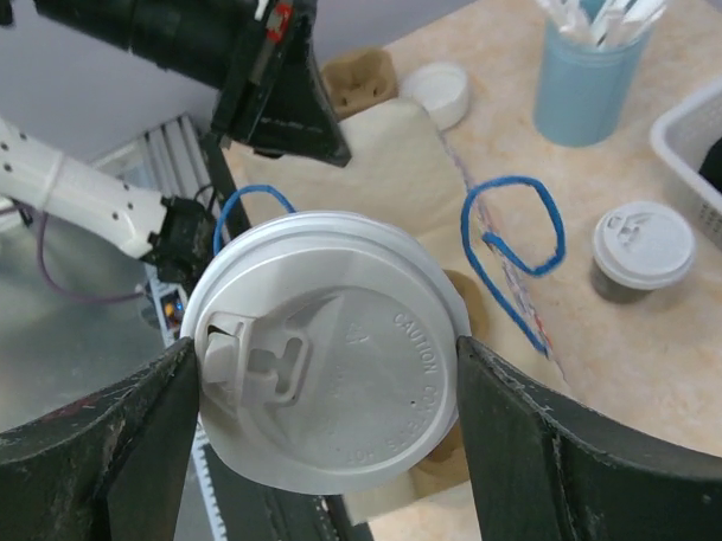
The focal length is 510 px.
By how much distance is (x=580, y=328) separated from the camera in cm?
57.0

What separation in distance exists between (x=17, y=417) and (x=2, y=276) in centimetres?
23.7

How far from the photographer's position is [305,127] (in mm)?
344

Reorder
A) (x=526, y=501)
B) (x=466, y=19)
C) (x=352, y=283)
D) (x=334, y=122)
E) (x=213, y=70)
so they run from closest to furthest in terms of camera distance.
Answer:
(x=526, y=501)
(x=352, y=283)
(x=213, y=70)
(x=334, y=122)
(x=466, y=19)

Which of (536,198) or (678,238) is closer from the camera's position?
(678,238)

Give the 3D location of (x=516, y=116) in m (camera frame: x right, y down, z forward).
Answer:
(0.210, -0.209, 0.702)

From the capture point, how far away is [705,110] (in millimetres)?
552

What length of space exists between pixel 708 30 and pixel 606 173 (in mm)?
267

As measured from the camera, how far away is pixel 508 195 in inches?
25.78

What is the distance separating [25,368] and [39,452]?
756 millimetres

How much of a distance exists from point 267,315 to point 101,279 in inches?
27.03

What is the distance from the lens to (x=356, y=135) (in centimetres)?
42.8

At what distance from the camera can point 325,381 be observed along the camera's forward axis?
0.144 m

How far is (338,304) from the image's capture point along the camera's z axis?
0.138 meters

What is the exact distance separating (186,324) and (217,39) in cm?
20.8

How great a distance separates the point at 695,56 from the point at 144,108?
31.11 inches

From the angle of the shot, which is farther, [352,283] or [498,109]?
[498,109]

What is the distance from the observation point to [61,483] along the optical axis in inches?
2.64

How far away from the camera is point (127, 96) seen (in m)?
0.768

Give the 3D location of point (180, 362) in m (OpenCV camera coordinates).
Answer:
(-0.043, 0.022, 0.121)

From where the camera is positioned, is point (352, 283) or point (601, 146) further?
point (601, 146)

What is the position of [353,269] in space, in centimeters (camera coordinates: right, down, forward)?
(-0.2, 0.0, 13.5)

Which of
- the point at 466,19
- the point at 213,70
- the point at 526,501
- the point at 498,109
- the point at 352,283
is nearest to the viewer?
the point at 526,501
